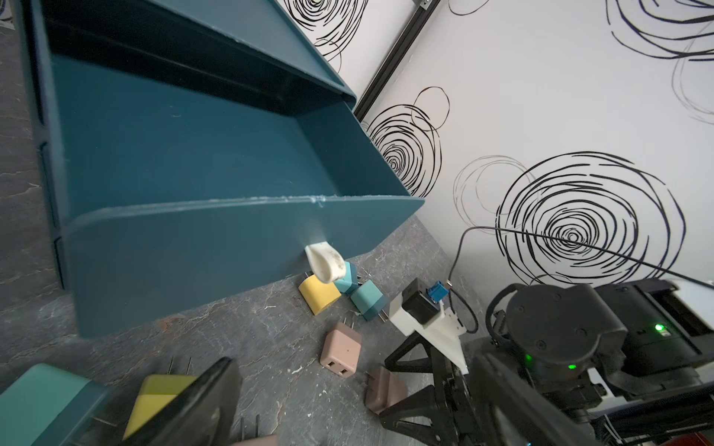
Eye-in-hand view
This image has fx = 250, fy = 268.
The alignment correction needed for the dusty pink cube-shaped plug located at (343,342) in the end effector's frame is 1.3cm to the left and 16.5cm down.
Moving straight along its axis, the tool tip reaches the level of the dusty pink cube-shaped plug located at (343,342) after 14.6cm.
